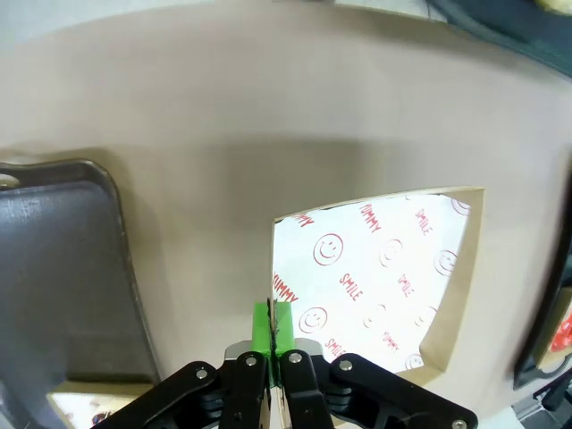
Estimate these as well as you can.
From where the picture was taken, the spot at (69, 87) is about 19.6 cm away.
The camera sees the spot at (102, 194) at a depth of 22.3 cm.
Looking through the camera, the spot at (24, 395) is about 27.4 cm away.
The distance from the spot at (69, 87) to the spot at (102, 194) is 9.0 cm.
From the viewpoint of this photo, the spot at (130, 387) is 28.1 cm away.
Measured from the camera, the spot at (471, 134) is 26.5 cm away.
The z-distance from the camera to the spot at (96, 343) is 26.3 cm.
